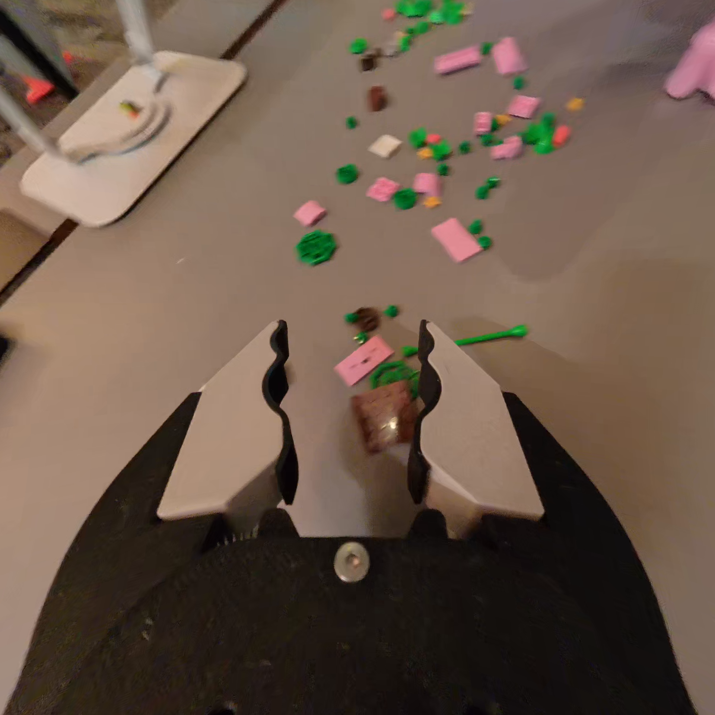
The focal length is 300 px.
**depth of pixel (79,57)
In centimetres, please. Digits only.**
202.0

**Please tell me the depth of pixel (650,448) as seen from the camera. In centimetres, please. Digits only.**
14.2

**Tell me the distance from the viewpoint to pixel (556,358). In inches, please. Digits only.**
6.4

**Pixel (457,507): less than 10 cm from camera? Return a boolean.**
true

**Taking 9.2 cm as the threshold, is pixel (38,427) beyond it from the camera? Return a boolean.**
true

